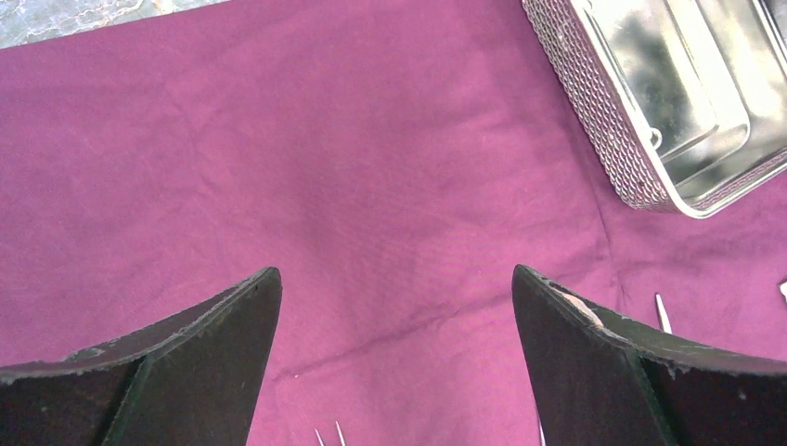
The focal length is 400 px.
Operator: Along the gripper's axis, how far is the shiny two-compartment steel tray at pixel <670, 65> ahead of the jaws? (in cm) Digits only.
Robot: 26.3
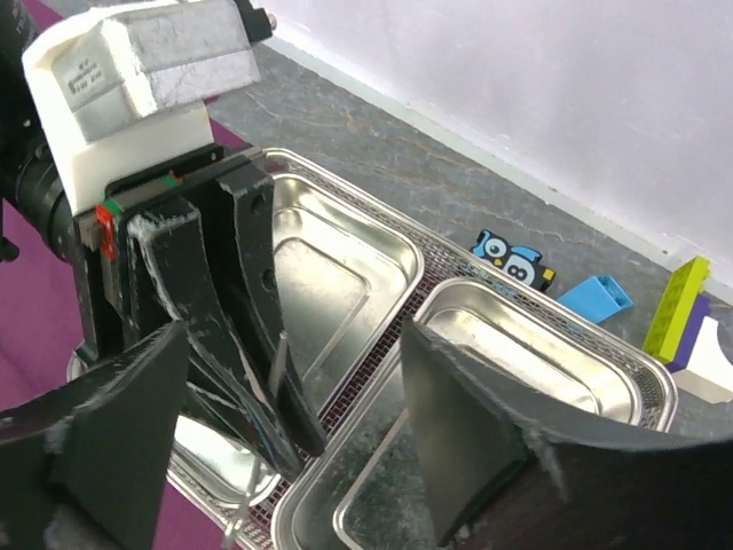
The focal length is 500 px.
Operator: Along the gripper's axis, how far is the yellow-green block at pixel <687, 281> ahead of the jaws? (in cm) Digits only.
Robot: 15.7
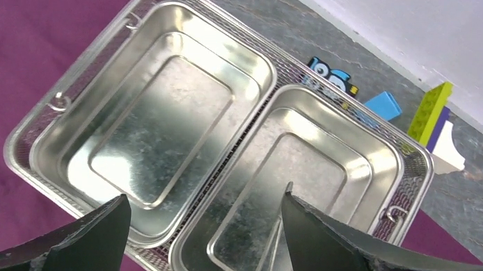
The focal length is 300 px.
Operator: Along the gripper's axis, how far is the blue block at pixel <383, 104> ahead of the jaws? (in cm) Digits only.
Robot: 19.6
